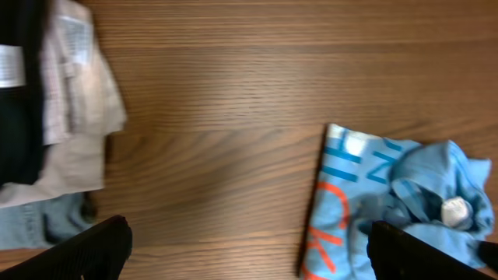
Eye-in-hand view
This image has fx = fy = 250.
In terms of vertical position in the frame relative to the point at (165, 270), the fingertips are further up.
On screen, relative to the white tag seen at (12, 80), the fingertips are lower.
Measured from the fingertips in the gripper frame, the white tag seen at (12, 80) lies 154 millimeters left, 36 millimeters up and 93 millimeters forward.
